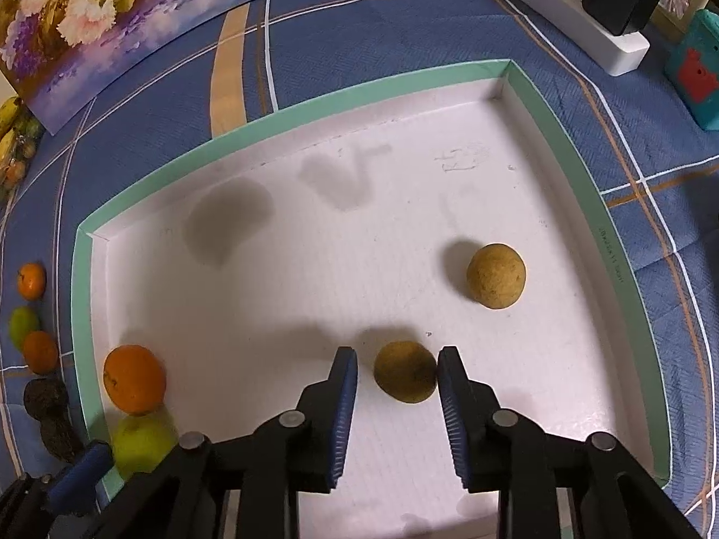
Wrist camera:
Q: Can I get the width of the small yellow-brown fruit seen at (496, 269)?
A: about 2.5 centimeters
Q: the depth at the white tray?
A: about 15.9 centimeters
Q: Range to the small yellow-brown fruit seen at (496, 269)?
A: about 12.6 centimeters
